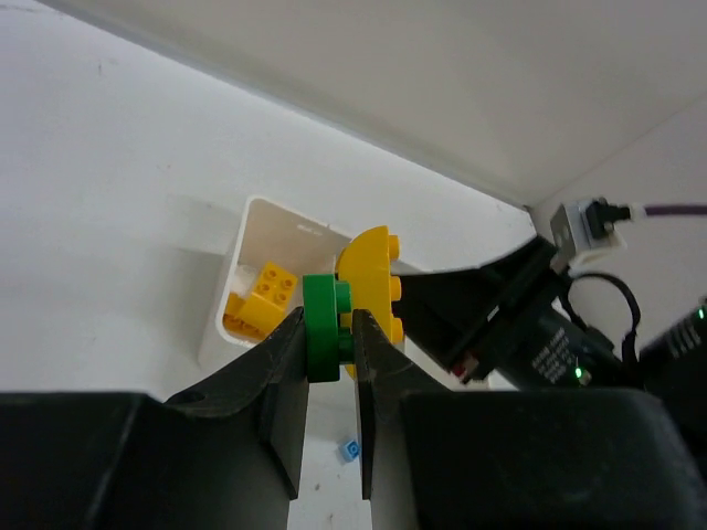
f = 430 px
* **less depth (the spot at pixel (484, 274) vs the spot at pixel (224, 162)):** The spot at pixel (484, 274)
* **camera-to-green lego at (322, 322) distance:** 12.9 centimetres
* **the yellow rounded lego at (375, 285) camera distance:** 15.9 centimetres
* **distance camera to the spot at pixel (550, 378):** 25.5 centimetres
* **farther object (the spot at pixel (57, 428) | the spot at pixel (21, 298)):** The spot at pixel (21, 298)
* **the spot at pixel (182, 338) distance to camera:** 37.4 centimetres
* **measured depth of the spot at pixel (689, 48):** 63.3 centimetres
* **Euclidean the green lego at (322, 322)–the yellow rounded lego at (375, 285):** 3.6 centimetres
